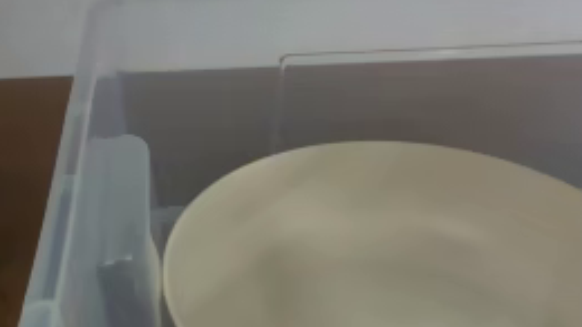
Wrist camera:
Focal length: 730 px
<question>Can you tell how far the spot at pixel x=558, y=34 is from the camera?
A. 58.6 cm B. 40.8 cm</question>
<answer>B. 40.8 cm</answer>
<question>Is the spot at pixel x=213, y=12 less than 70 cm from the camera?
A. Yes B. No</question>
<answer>A. Yes</answer>
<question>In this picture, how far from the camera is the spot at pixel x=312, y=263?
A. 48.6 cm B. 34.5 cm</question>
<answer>B. 34.5 cm</answer>
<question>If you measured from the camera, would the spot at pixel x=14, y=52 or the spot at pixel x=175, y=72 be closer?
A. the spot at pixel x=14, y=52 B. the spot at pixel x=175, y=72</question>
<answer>B. the spot at pixel x=175, y=72</answer>
